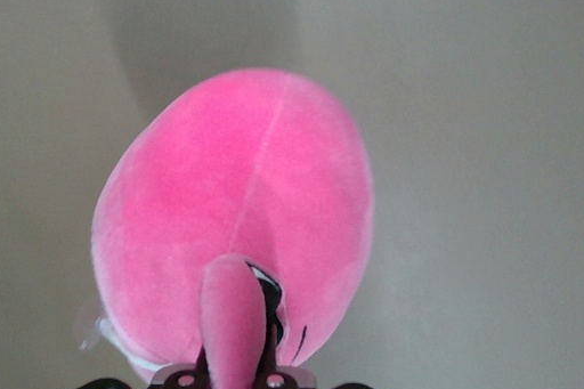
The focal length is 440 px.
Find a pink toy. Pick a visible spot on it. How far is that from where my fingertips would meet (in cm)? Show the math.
Where the fingertips would meet: pixel (241, 368), depth ≈ 16.4 cm
Pink toy: pixel (249, 173), depth ≈ 17.9 cm
Ahead = object depth − fingertip depth = 17.9 − 16.4 = 1.5 cm
Right of the fingertips ≈ 0.2 cm
Down from the fingertips ≈ -7.3 cm
Total distance = √(ahead² + right² + down²) = √(1.5² + 0.2² + (-7.3)²) = 7.5 cm
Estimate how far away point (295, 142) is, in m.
0.19
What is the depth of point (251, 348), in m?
0.13
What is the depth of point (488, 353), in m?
0.49
